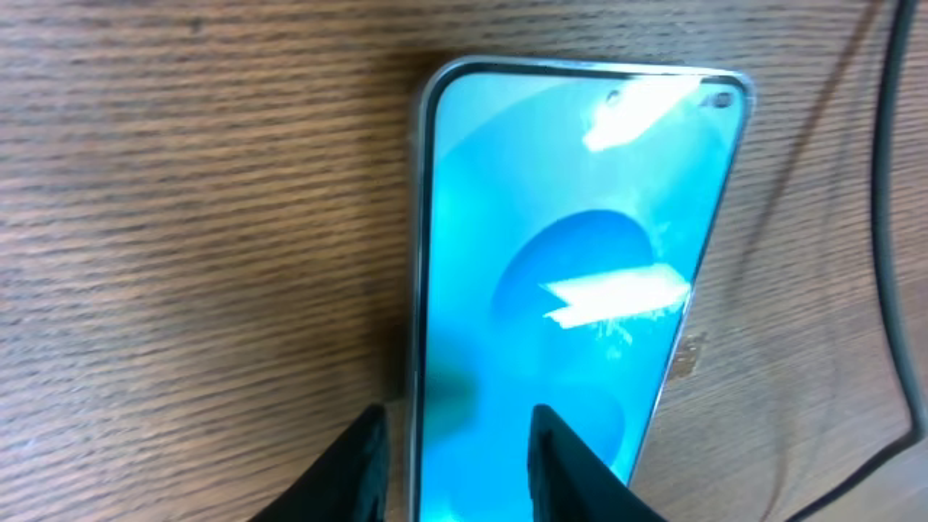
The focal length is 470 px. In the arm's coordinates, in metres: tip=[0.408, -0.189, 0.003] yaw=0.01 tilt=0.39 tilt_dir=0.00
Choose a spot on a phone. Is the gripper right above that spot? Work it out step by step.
Phone: at (574, 151)
Where the gripper would land: (448, 407)
Error right in the image ≈ 0.024 m
Error up in the image ≈ 0.054 m
Image right, in the arm's axes = (cos(yaw), sin(yaw)) = (cos(0.01), sin(0.01)) = (1.000, 0.010)
Image up, in the arm's axes = (-sin(yaw), cos(yaw)) = (-0.010, 1.000)
Move = error right × image right + error up × image up = 0.024 × (1.000, 0.010) + 0.054 × (-0.010, 1.000) = (0.023, 0.054) m
New position = tip + move = (0.408, -0.189) + (0.023, 0.054) = (0.431, -0.135) m
Distance to move = √(0.023² + 0.054²) = 0.059 m
Lined up (within 0.02 m)? 0.059 ≥ 0.02, so no
